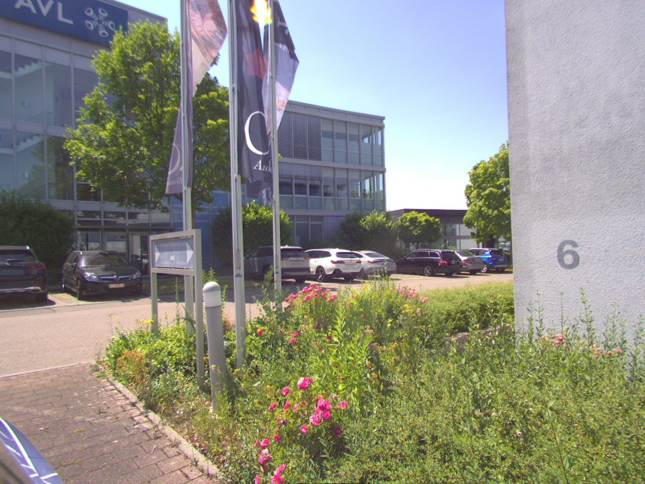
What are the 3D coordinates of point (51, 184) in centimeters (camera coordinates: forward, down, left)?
(2160, -294, 1421)

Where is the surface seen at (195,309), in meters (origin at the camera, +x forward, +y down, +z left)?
(10.87, 1.77, 3.39)

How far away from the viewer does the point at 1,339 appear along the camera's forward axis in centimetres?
744

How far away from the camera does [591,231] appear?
523 cm

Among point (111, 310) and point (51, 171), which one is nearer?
point (111, 310)

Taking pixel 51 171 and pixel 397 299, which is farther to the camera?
pixel 51 171

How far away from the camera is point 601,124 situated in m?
5.13

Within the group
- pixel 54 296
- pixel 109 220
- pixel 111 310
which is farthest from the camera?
pixel 109 220

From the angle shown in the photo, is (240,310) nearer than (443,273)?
Yes

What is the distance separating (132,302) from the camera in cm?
1224

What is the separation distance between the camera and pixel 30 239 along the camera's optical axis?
16.3m

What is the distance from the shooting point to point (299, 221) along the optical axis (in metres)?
29.1

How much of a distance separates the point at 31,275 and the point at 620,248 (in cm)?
1340

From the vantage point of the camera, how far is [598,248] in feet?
17.0

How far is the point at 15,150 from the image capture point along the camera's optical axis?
773 inches

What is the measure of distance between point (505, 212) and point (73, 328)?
26.1 metres

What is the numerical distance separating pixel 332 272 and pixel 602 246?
517 inches

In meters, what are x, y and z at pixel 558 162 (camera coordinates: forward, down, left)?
(5.55, -1.09, -3.33)

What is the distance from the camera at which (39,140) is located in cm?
2046

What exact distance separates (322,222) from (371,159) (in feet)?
22.7

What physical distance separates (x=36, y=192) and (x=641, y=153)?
2502 cm

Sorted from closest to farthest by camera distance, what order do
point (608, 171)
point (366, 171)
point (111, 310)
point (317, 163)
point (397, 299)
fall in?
point (608, 171)
point (397, 299)
point (111, 310)
point (317, 163)
point (366, 171)

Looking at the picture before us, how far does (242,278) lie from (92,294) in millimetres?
9820
